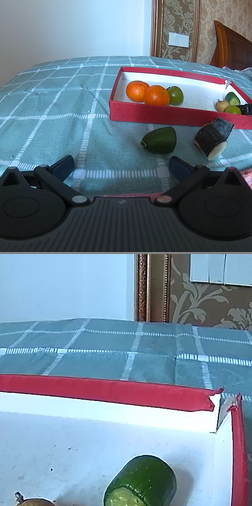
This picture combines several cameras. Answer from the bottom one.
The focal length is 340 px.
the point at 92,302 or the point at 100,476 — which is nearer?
the point at 100,476

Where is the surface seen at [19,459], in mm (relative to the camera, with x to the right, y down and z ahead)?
(-75, 54, 226)

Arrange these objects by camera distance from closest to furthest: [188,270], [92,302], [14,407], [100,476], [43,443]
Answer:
[100,476]
[43,443]
[14,407]
[188,270]
[92,302]

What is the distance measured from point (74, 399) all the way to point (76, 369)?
119 millimetres

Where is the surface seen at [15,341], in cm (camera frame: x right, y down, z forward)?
(-16.6, -6.4, 49.9)

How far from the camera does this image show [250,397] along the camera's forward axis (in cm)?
32.6

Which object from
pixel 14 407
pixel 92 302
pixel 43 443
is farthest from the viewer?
pixel 92 302

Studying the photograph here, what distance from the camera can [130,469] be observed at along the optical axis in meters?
0.171

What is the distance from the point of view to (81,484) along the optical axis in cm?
20.4

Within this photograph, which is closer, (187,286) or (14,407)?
(14,407)

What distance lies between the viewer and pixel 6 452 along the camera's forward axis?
0.765 ft

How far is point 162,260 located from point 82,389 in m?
0.571

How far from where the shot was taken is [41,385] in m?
0.276

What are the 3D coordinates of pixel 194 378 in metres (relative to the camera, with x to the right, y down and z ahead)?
(0.073, -0.003, 0.363)

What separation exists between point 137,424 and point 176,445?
0.038 m

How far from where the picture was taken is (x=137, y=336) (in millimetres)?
503

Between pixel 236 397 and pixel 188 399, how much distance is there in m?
0.037

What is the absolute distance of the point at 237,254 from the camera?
774 mm

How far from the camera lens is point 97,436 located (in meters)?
0.250

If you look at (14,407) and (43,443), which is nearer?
(43,443)

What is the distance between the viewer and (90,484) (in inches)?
8.02

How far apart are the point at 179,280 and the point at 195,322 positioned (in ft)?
0.376

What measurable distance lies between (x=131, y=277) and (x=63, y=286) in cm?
17.0
